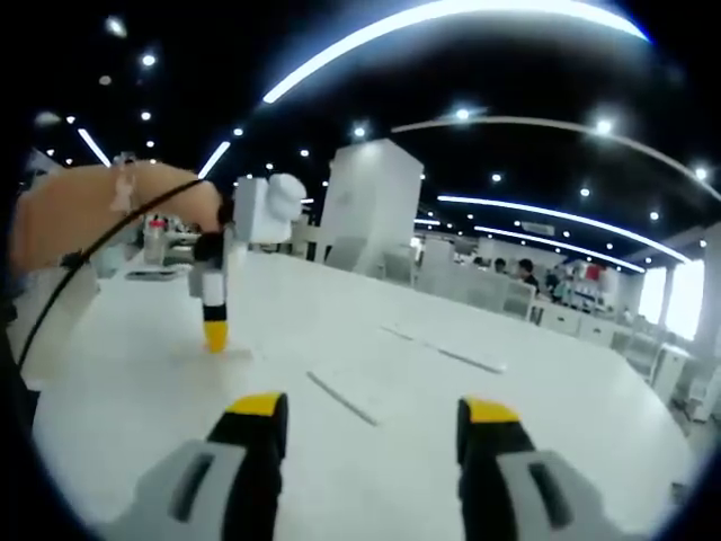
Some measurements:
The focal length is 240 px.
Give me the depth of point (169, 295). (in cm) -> That's 35.0 centimetres.
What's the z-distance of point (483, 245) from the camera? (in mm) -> That's 4829 millimetres.
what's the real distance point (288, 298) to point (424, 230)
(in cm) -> I get 441.3 centimetres.
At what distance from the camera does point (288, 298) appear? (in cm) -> The depth is 51.3 centimetres.
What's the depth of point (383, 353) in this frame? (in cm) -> It's about 32.2 centimetres away.
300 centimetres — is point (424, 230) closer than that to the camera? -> No.
